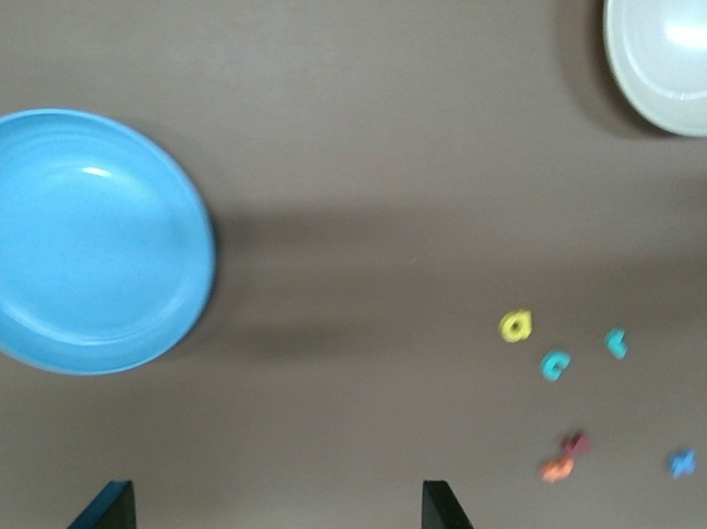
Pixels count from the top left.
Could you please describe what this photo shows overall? The photo looks down on a plain greyish-brown surface with round dishes near two of its edges and a scattering of small, colourful letter-like pieces at the lower right. Soft shadows fall across the middle, and two dark gripper tips poke in at the bottom.
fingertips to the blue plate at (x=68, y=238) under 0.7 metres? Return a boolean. true
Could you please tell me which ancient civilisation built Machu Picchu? Machu Picchu was built by the Inca civilisation in the fifteenth century.
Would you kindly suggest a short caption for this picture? Tableware and bright little shapes on a plain surface, seen from a robot gripper.
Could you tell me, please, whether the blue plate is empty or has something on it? The part of the blue plate that is in view is empty.
